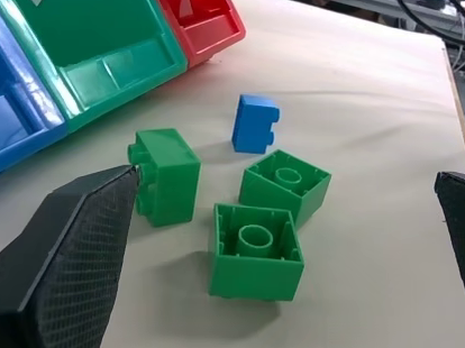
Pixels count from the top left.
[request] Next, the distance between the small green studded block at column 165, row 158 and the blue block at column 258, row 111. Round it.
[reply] 9 centimeters
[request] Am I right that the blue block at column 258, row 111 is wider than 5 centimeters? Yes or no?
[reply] no
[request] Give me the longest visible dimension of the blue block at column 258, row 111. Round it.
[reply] 3 centimeters
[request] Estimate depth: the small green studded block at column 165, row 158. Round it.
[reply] 18 centimeters
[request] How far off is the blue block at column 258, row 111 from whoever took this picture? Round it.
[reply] 26 centimeters
